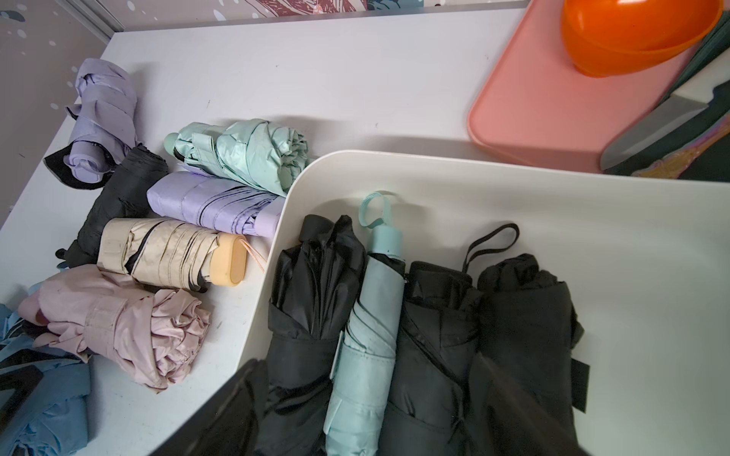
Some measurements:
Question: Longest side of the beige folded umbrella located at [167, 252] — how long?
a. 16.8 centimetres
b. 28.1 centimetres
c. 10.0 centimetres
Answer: a

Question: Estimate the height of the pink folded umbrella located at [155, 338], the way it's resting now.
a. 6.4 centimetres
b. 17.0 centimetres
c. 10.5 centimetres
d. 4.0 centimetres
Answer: a

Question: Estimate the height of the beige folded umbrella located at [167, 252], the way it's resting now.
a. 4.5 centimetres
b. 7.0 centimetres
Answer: a

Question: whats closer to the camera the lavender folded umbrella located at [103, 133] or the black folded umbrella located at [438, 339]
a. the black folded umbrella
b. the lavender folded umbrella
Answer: a

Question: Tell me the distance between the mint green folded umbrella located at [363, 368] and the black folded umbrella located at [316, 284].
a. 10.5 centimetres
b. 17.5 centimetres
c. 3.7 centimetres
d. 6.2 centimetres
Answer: d

